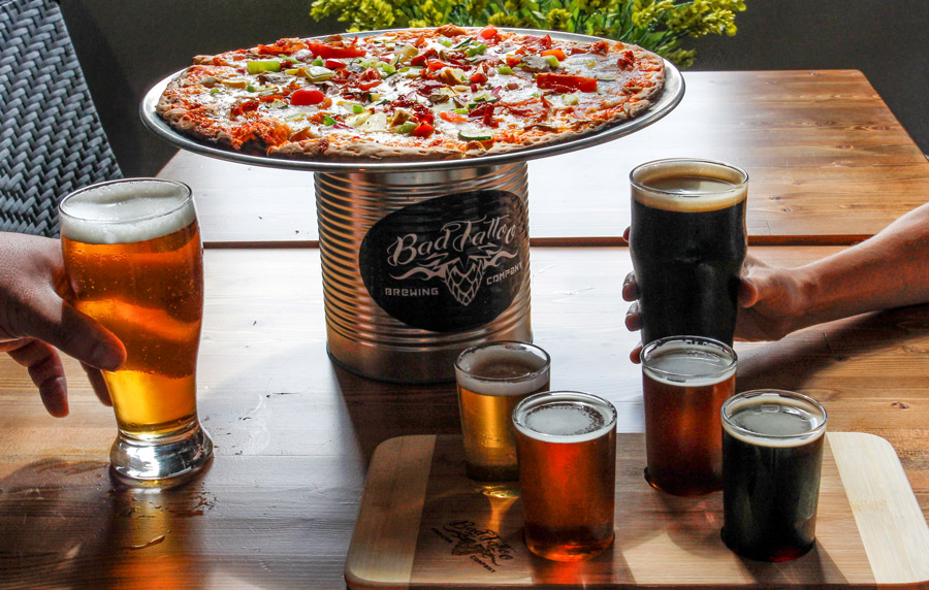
### The whole pizza at (412, 95), length end to end (inches)?
16.1

### What's the actual width across the large tin can at (423, 267) (inches)?
6.0

### From the camera's point of view, is the large tin can at (423, 267) or the whole pizza at (412, 95) farther away?
whole pizza

### how far is the round metal pizza pan at (379, 165) from the whole pizza at (412, 95) in real life
In inches, please.
10.7

### Whats the length of the round metal pizza pan at (379, 165)
In inches, please.
13.7

